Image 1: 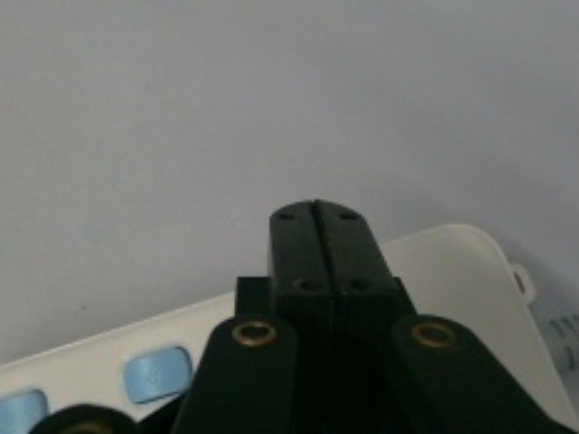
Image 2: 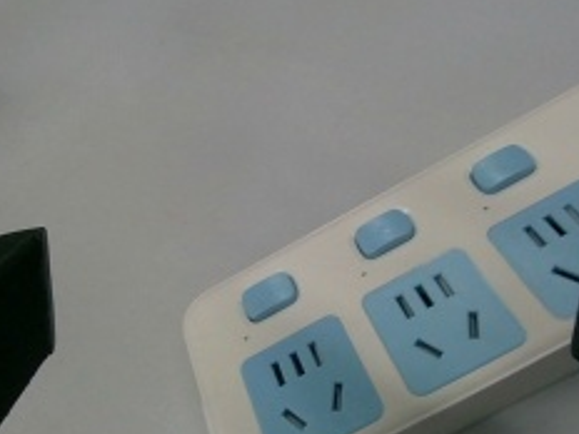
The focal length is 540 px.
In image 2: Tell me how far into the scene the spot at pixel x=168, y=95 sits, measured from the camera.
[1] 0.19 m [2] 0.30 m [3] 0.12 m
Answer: [2] 0.30 m
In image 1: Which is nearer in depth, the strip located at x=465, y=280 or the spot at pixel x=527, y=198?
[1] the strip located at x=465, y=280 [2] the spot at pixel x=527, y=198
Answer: [1] the strip located at x=465, y=280
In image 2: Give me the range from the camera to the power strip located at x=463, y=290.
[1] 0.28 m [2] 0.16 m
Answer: [2] 0.16 m
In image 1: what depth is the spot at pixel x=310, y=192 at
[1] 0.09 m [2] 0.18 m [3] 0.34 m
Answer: [2] 0.18 m
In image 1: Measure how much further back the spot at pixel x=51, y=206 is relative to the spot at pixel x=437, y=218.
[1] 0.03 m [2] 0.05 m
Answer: [1] 0.03 m
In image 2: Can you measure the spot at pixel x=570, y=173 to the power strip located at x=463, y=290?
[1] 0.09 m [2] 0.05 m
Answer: [2] 0.05 m
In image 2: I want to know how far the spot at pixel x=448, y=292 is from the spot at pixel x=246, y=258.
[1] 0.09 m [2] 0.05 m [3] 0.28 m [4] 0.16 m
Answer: [1] 0.09 m
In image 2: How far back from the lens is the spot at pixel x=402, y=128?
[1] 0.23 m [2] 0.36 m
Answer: [1] 0.23 m
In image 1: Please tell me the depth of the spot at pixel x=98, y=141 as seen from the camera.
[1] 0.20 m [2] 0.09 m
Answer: [1] 0.20 m
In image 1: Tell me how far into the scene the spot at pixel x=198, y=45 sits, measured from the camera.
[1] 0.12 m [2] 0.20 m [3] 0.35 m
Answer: [2] 0.20 m
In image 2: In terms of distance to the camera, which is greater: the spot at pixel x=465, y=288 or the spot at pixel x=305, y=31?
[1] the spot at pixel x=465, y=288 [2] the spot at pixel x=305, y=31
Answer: [2] the spot at pixel x=305, y=31
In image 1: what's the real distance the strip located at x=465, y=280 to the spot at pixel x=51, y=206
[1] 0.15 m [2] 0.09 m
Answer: [1] 0.15 m
